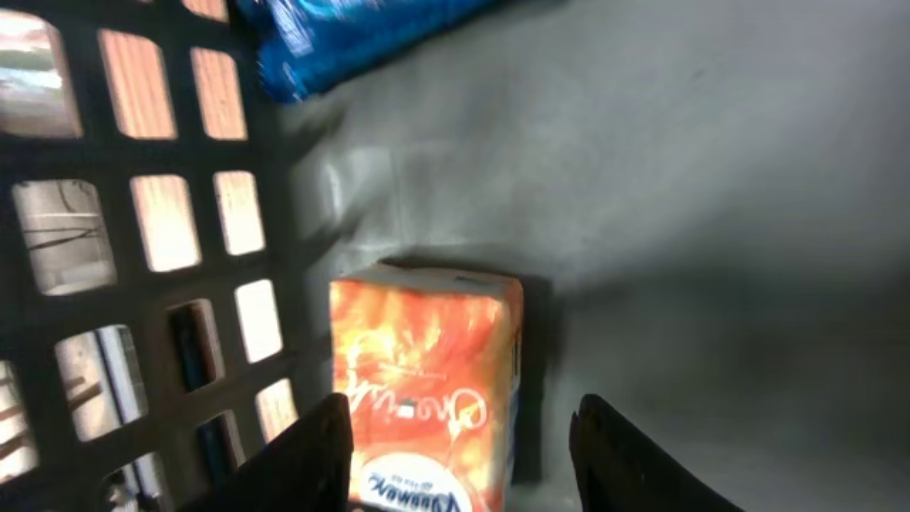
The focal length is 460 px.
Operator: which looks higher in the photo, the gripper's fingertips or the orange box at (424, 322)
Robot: the orange box at (424, 322)
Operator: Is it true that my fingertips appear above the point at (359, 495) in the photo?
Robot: yes
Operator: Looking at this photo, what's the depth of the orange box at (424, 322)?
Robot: 5 in
